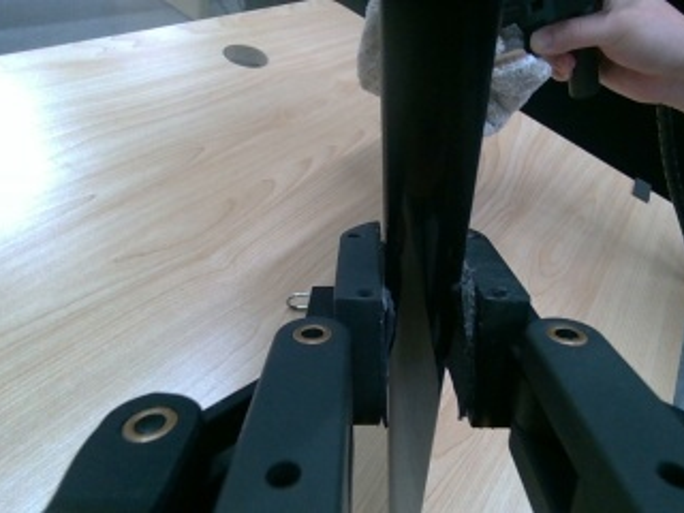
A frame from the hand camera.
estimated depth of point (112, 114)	393 millimetres.
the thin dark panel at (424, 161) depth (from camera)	71 millimetres.
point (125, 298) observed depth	284 millimetres.
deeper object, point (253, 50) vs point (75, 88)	Point (253, 50).
